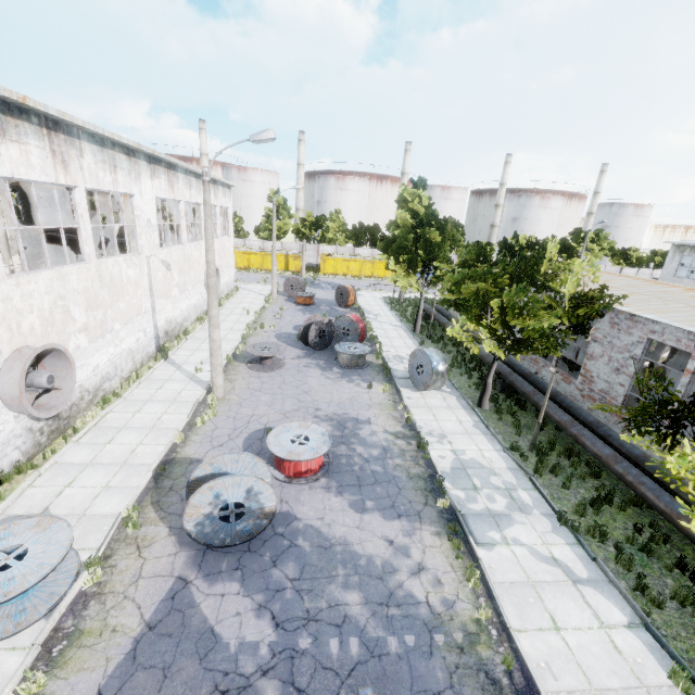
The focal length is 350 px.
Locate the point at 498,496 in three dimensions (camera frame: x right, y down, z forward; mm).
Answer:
(4662, 4596, 10695)

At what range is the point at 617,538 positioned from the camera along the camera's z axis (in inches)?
376

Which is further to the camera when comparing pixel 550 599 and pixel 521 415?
pixel 521 415

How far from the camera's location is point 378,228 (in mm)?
60531

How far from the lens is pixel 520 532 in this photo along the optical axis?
9.47 m

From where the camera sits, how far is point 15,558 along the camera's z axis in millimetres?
7215

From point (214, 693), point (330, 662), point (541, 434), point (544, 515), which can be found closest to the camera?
point (214, 693)

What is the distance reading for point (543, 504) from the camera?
34.6 ft

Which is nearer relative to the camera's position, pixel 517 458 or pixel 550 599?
pixel 550 599

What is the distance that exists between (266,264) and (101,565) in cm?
4502

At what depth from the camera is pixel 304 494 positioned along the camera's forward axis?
1017cm

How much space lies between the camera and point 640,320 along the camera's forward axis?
13758mm

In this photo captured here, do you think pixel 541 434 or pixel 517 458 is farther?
pixel 541 434

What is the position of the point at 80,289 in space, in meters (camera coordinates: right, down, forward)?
(-9.60, -2.09, 12.51)

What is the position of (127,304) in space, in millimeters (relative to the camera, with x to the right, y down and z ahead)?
(-9917, -1934, 15672)

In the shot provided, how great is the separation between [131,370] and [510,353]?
668 inches

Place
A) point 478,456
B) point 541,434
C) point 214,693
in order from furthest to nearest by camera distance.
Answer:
1. point 541,434
2. point 478,456
3. point 214,693

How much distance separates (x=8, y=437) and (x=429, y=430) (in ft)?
44.2

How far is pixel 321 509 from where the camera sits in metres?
9.69

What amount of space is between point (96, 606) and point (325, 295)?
31.8 meters

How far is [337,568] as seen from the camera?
26.5 ft

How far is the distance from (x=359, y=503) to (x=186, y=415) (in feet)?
25.5

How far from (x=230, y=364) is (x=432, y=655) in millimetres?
15042
